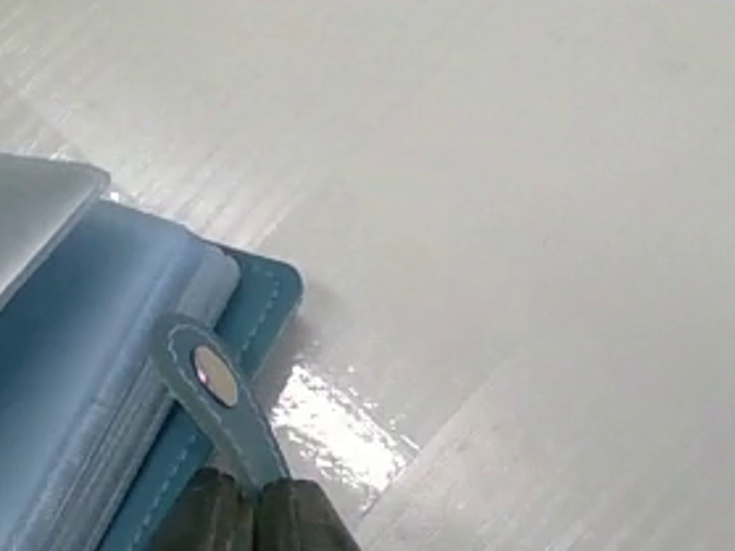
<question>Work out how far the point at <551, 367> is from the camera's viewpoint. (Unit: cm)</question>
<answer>Estimated at 19.4 centimetres.</answer>
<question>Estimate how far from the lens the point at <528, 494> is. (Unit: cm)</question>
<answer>Around 18.6 centimetres.</answer>
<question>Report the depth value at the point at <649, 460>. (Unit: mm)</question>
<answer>The camera is 190 millimetres from the point at <649, 460>.</answer>
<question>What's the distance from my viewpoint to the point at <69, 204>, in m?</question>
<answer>That's 0.147 metres.</answer>
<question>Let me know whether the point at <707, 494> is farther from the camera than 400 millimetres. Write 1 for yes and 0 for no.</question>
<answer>0</answer>
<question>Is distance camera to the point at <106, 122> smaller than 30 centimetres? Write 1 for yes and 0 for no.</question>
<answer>1</answer>
